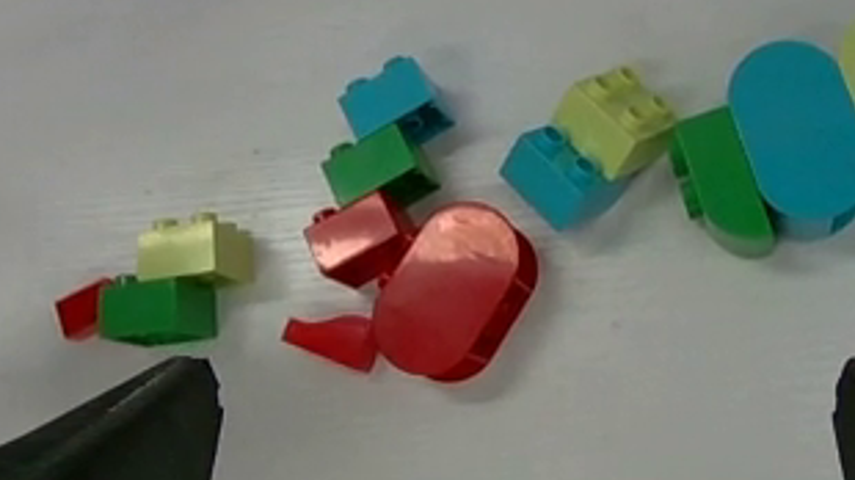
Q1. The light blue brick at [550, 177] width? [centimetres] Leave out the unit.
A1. 2.4

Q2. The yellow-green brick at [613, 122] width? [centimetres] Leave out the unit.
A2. 3.6

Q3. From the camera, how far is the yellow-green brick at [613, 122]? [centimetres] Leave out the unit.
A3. 36.5

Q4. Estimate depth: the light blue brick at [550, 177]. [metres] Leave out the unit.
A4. 0.368

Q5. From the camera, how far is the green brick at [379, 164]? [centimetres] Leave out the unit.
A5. 38.4

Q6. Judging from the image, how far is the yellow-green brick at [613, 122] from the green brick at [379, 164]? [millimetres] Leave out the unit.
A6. 84

